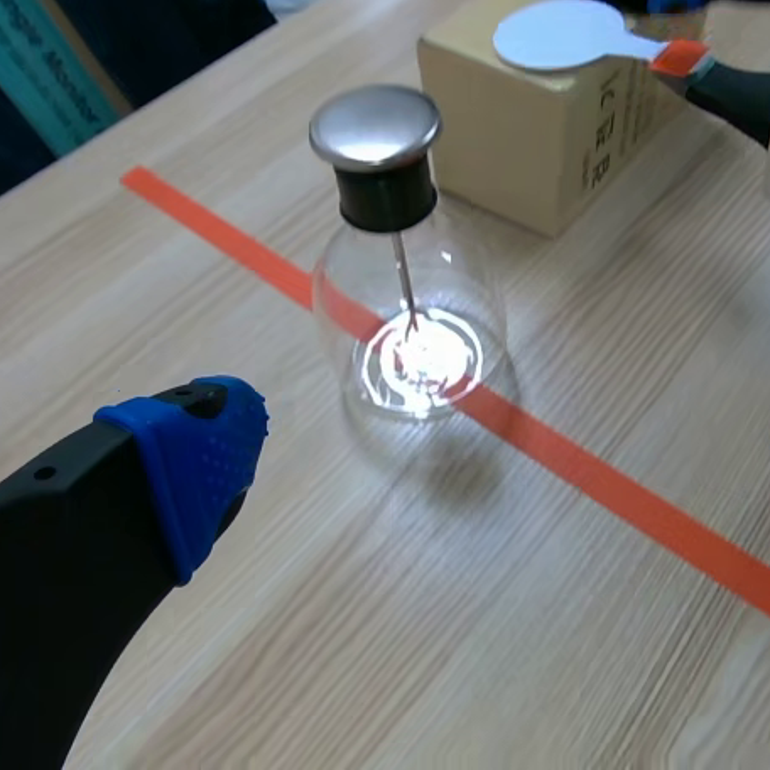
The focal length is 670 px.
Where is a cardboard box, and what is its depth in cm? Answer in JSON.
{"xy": [532, 146], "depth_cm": 37.1}
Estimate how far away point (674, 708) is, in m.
0.266
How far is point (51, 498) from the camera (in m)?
0.070
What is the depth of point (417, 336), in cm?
30.6
